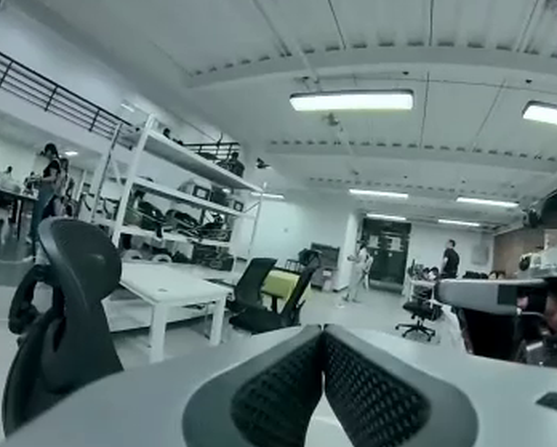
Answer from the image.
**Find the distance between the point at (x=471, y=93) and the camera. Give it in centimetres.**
Around 174.2 cm.

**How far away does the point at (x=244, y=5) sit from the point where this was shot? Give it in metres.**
Around 1.577 m.

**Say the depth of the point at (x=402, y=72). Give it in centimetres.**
I'd say 184.1 cm.

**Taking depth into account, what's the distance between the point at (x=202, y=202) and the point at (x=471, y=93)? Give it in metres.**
It comes to 3.099 m.

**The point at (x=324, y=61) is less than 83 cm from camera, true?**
Nope

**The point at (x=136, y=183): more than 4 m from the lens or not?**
Nope

